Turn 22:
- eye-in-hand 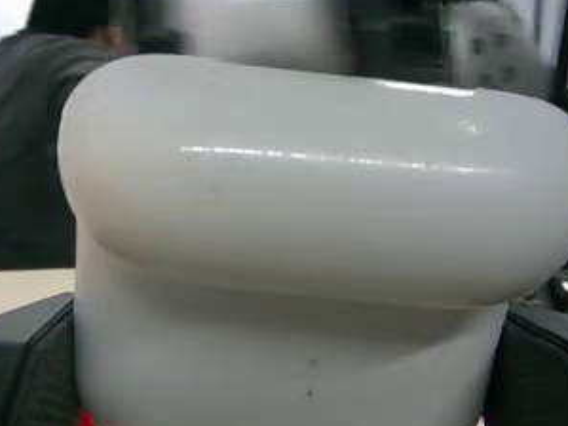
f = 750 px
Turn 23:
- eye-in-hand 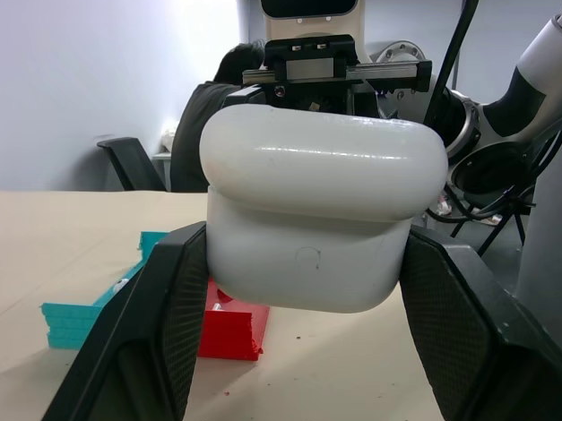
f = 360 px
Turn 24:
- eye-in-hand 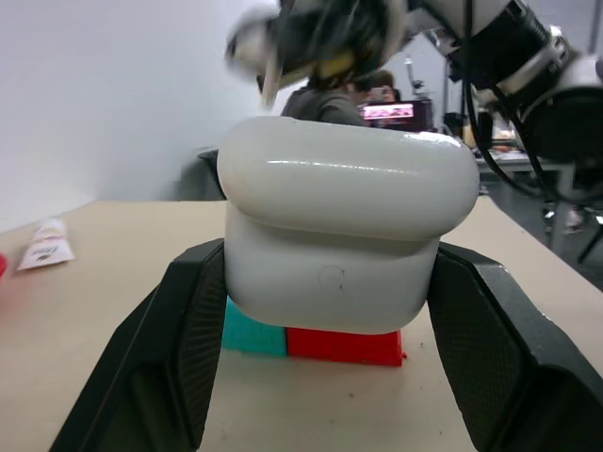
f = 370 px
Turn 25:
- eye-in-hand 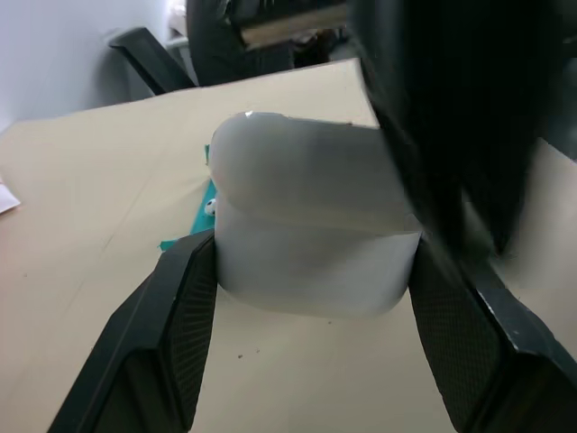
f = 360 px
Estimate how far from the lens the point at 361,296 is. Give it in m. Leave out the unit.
0.085
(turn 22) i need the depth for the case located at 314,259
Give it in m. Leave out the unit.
0.075
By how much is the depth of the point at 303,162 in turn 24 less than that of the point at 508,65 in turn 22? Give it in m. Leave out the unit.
0.150
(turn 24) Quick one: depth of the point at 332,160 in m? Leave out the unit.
0.072
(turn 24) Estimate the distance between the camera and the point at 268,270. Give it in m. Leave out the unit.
0.083
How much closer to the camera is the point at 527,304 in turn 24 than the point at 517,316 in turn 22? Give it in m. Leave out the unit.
0.025
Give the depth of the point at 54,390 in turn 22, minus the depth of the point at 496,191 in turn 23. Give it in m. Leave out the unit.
-0.253
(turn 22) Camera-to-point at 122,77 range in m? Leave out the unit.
0.079
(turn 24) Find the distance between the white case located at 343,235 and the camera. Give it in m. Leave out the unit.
0.080
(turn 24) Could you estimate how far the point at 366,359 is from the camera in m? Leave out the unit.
0.240
